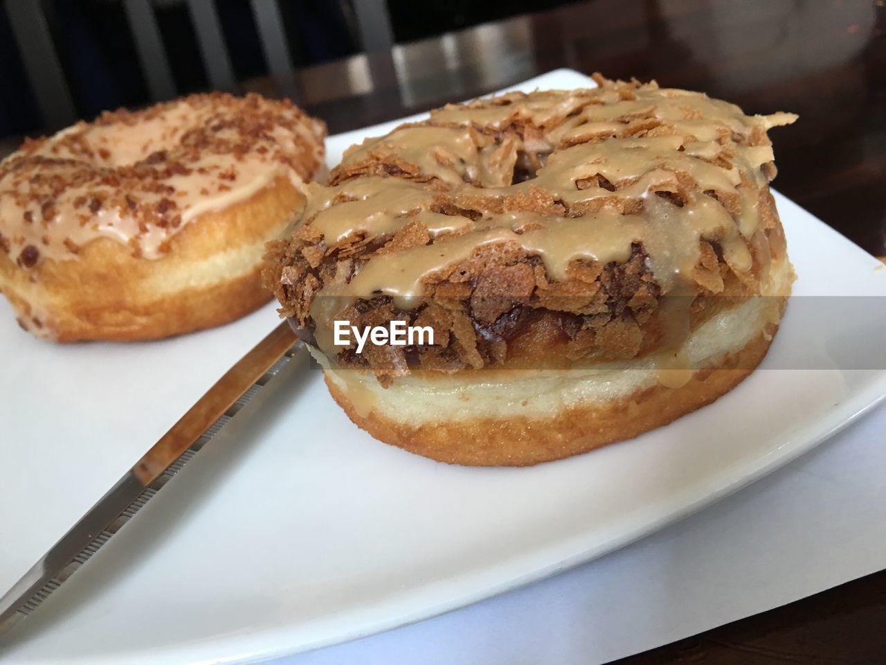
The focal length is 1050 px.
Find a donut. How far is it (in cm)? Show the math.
Position in the image: (543, 269)
Endpoints: (282, 314), (778, 221)
Size in the image = √((778 − 282)² + (314 − 221)²) = 505 px
Actual size ≈ 9.2 cm
Distance from the camera = focal length × actual size / size in the image = 1050 × 9.2 / 505 = 19.1 cm
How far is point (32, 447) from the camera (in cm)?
22.6
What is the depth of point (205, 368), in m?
0.245
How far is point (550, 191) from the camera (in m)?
0.189
